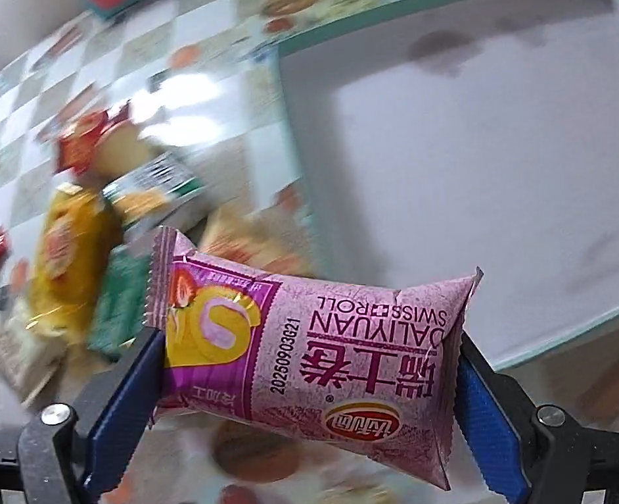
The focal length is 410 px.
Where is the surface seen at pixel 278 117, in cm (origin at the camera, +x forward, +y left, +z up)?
(26.5, 2.1, 9.1)

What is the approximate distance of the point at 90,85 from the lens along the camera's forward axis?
0.349 metres

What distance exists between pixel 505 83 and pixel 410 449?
22.9cm

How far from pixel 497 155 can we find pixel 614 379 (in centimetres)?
14.2

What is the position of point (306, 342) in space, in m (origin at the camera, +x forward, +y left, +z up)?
(0.093, 0.001, -0.021)

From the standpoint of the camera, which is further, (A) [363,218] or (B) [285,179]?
(B) [285,179]

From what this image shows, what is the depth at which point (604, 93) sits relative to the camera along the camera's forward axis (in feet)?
0.661

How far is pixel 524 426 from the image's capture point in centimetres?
6.8

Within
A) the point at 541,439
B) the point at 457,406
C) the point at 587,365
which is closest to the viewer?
the point at 541,439

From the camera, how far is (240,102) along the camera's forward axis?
278 mm

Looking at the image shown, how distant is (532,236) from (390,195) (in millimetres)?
83

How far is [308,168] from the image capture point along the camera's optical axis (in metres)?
0.241

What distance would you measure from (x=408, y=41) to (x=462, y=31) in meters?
0.042

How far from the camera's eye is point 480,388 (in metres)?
0.083

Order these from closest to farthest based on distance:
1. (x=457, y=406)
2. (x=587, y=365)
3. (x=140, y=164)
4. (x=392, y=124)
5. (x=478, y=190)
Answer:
1. (x=457, y=406)
2. (x=587, y=365)
3. (x=478, y=190)
4. (x=392, y=124)
5. (x=140, y=164)

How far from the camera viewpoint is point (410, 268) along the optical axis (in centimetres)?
20.6

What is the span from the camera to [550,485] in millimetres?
52

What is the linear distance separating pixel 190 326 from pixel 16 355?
0.244m

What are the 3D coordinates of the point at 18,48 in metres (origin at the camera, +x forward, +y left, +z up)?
(0.443, 0.448, 0.304)

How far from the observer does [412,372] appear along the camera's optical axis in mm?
89

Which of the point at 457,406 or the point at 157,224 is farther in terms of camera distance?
the point at 157,224

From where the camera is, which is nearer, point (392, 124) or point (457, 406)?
point (457, 406)

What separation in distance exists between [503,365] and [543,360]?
0.022 meters
